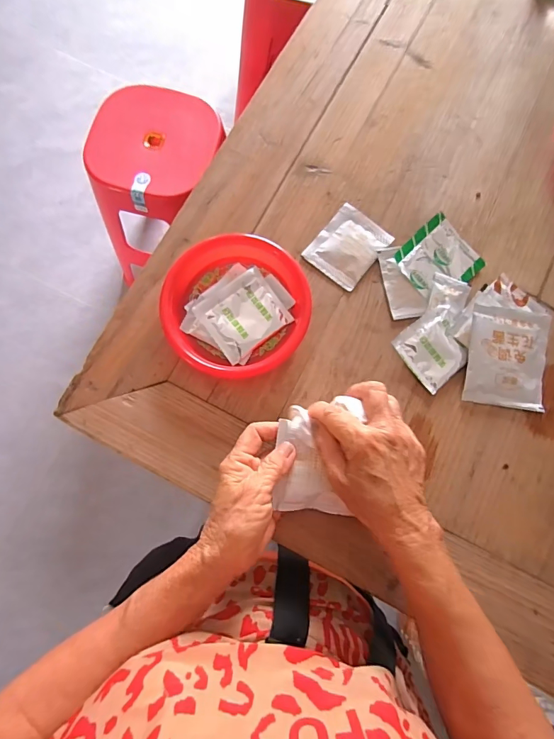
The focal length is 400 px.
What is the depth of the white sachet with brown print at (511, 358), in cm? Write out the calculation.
Edge pixels: (515, 309), (502, 407)
Physical span: about 9.6 cm
Apparent span = sqrt((515 - 502)^2 + (407 - 309)^2) = 99 px
Depth = focal length * physical span / apparent span = 400 * 9.6 / 99 = 38.8 cm
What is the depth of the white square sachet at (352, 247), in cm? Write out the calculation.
Edge pixels: (370, 219), (324, 275)
Physical span: about 7.6 cm
Apparent span = sqrt((370 - 324)^2 + (275 - 219)^2) = 72 px
Depth = focal length * physical span / apparent span = 400 * 7.6 / 72 = 42.2 cm
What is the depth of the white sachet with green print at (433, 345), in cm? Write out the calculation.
Edge pixels: (410, 324), (450, 378)
Physical span: about 6.7 cm
Apparent span = sqrt((450 - 410)^2 + (378 - 324)^2) = 67 px
Depth = focal length * physical span / apparent span = 400 * 6.7 / 67 = 40.0 cm
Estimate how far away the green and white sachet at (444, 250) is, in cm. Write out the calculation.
Edge pixels: (420, 227), (469, 283)
Physical span: about 7.7 cm
Apparent span = sqrt((469 - 420)^2 + (283 - 227)^2) = 74 px
Depth = focal length * physical span / apparent span = 400 * 7.7 / 74 = 41.6 cm
